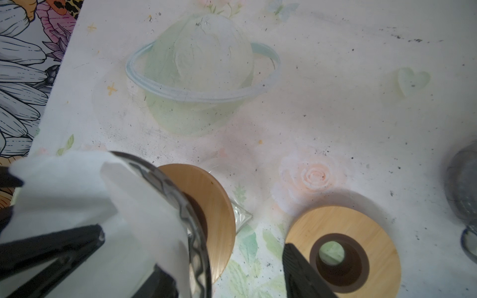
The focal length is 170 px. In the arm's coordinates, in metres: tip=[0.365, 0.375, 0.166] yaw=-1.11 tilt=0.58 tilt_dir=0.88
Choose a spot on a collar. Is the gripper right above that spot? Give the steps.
Collar: pixel (214, 206)
Going straight down, the gripper lands at: (259, 201)
Gap right in the picture ≈ -0.023 m
Gap up in the picture ≈ 0.017 m, ignoring height (the point only appears below the landing spot because of the viewpoint)
Picture right, in the arm's axes = (cos(yaw), sin(yaw)) = (cos(-1.11), sin(-1.11)) = (0.445, -0.896)
Picture up, in the arm's axes = (-sin(yaw), cos(yaw)) = (0.896, 0.445)
Move = gap right · picture right + gap up · picture up = -0.023 · (0.445, -0.896) + 0.017 · (0.896, 0.445) = (0.005, 0.028) m
Goal = tip + move = (0.365, 0.375) + (0.005, 0.028) = (0.370, 0.403) m
Distance to move = √(0.005² + 0.028²) = 0.028 m
Lined up (within 0.02 m)? 0.028 ≥ 0.02, so no
